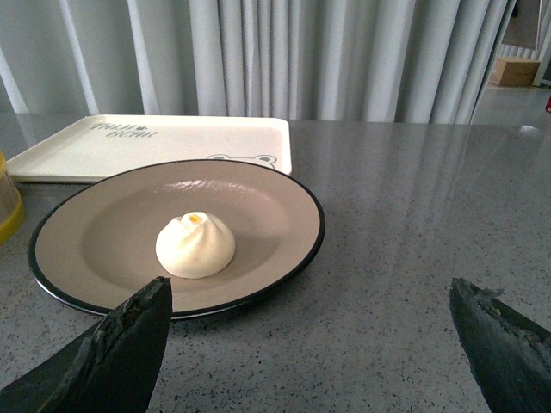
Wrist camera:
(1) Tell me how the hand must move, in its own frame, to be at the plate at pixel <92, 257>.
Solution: Left by 14.7cm, down by 9.0cm, forward by 12.9cm
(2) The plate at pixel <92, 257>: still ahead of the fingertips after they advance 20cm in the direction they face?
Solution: No
